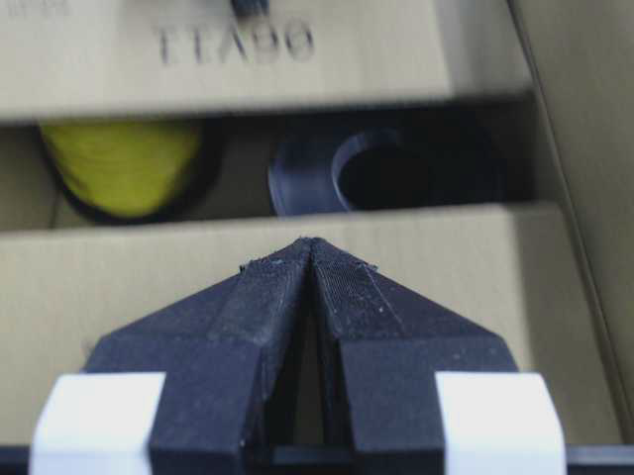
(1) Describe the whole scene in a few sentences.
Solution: A dark gripper with two ridged fingers and white patches at its sides reaches in from the bottom of the view. Beyond its tips are cardboard flaps, one with upside-down printing on it. In the gap between the flaps sit a rounded yellow object and a dark object with a round hole.
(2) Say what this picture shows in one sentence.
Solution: A dark two-fingered gripper points toward an open cardboard box that holds a yellow object and a dark ring-shaped object.
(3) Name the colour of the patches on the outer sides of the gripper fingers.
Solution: White
(4) Is the point at <438, 120> or the point at <544, 442> the nearer one?
Solution: the point at <544, 442>
(5) Camera-to-point at <396, 177> range? In centimeters, please.
Solution: 20.4 centimetres
(6) I need the depth offset of the point at <390, 151> relative to the point at <549, 321>, please. In centimeters, please.
Solution: 3.9 centimetres
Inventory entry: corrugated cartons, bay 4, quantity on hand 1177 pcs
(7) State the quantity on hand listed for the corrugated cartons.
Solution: 1177 pcs
(8) Find the distance between the point at <205, 257> and the camera. In centimeters, please.
Solution: 18.1 centimetres
